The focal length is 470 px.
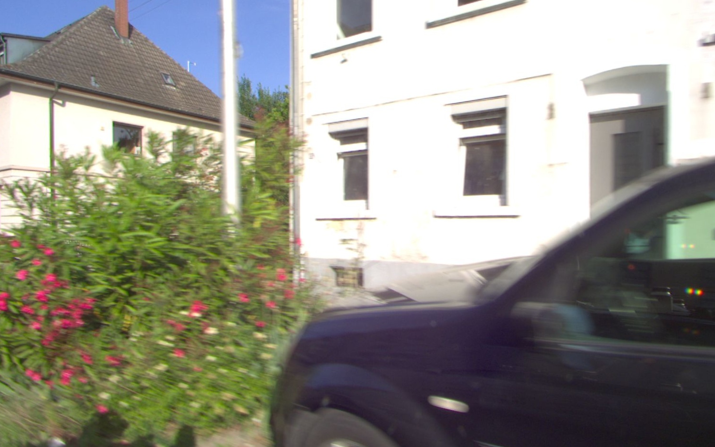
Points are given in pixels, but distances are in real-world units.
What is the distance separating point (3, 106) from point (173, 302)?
19666 millimetres

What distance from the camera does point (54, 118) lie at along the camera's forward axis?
1908 centimetres

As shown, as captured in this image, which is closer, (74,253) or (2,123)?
(74,253)

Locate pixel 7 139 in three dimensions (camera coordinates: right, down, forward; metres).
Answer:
(-12.94, -3.00, 18.54)

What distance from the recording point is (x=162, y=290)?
3884 mm

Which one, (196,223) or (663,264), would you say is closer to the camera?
(663,264)

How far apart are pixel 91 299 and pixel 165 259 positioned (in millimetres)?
595

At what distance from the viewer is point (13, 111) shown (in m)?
18.2

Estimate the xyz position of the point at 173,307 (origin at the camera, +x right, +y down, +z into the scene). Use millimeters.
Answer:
(-1561, 697, 4133)

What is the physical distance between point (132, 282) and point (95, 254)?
0.45 meters

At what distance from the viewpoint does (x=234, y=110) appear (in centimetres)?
422

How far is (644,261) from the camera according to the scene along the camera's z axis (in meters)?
1.41

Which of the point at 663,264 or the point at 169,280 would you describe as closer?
the point at 663,264

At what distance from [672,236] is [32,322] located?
155 inches

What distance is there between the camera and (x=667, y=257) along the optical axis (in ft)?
4.36

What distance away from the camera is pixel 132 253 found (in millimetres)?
3835

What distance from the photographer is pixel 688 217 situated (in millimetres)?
1325

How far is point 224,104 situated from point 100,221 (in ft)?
4.49

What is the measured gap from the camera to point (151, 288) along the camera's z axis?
3.94 meters

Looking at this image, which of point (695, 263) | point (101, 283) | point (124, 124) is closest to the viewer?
point (695, 263)

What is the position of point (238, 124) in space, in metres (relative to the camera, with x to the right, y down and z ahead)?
(-1.05, -0.85, 4.29)

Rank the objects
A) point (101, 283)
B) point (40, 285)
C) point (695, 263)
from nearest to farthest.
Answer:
1. point (695, 263)
2. point (40, 285)
3. point (101, 283)

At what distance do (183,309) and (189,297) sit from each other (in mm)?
189
